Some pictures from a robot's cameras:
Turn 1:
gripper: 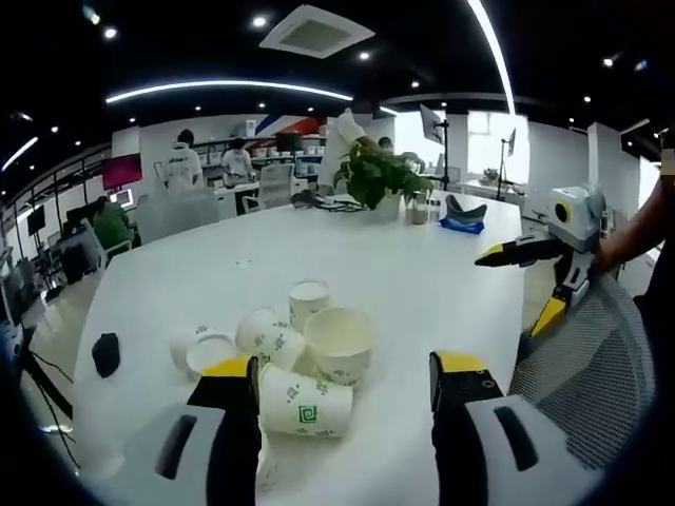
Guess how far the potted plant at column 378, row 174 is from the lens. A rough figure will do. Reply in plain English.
Somewhere near 76 cm.
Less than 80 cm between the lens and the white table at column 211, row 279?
Yes.
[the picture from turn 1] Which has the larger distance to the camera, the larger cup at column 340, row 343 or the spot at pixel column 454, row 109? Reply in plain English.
I think the spot at pixel column 454, row 109.
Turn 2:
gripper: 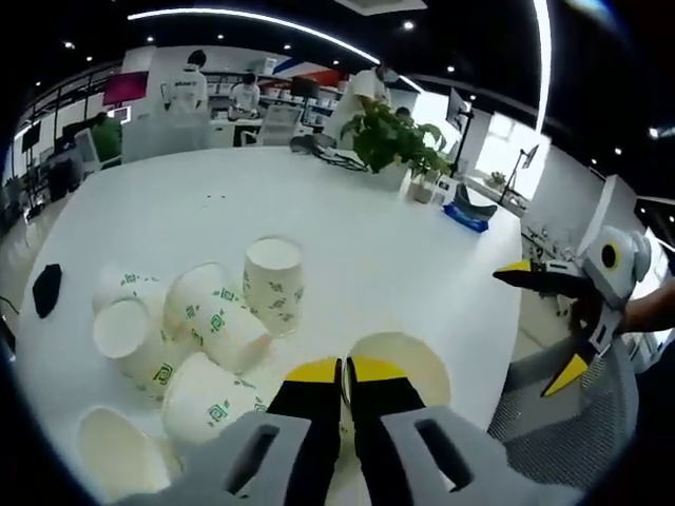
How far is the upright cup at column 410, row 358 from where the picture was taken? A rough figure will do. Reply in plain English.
I'd say 13 cm.
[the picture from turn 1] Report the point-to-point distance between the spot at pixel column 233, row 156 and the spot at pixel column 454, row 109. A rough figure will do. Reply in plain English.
It's about 534 cm.
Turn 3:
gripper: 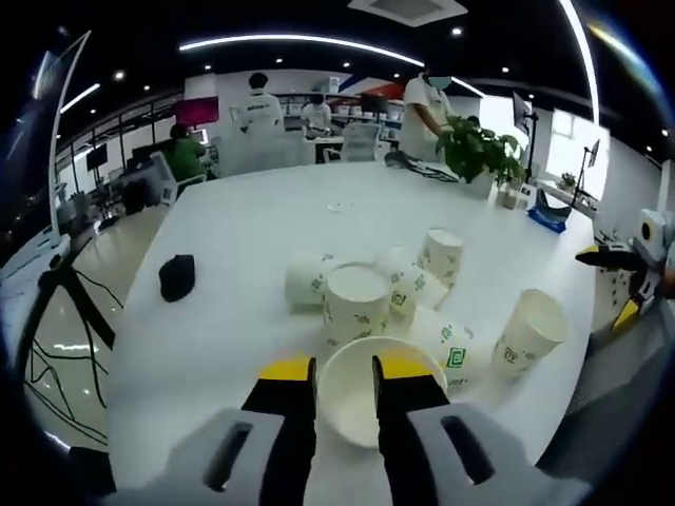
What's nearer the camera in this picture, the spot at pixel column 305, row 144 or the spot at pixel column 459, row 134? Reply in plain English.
The spot at pixel column 459, row 134 is in front.
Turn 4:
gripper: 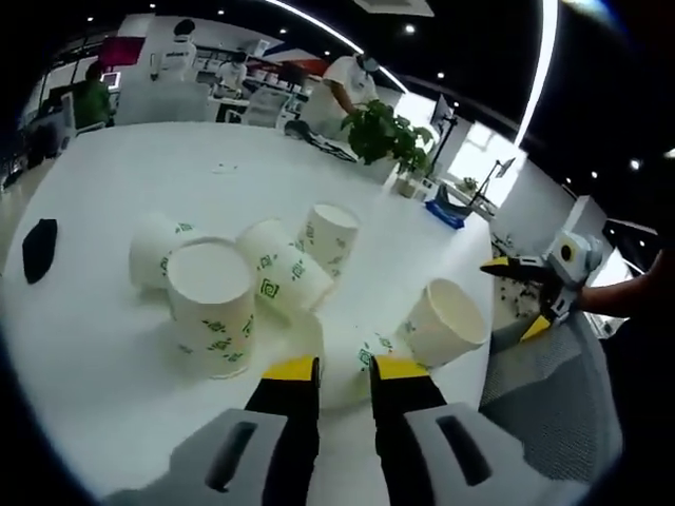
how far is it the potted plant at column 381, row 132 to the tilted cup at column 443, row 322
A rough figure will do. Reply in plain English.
Looks like 71 cm.
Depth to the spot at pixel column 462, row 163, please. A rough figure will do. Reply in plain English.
About 468 cm from the camera.
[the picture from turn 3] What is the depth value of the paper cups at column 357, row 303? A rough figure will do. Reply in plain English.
The depth is 16 cm.
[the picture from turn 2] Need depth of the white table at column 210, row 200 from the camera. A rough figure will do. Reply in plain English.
Its depth is about 41 cm.
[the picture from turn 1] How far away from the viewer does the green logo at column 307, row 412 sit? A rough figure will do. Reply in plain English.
Estimated at 15 cm.
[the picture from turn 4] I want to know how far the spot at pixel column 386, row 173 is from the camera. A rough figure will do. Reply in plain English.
Approximately 84 cm.
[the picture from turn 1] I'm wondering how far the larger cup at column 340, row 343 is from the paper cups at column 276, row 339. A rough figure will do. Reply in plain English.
roughly 7 cm
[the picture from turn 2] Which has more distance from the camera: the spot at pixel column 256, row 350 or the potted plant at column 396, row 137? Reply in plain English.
The potted plant at column 396, row 137 is farther.
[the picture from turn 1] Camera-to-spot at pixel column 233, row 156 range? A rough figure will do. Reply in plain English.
Estimated at 350 cm.
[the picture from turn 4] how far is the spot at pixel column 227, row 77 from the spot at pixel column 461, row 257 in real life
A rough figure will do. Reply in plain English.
416 cm
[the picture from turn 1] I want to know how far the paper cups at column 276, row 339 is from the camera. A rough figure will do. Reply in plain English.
The camera is 23 cm from the paper cups at column 276, row 339.
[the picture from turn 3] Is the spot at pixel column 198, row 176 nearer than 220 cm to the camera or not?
Yes.
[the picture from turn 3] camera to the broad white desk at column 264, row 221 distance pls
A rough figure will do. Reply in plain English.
Approximately 47 cm.
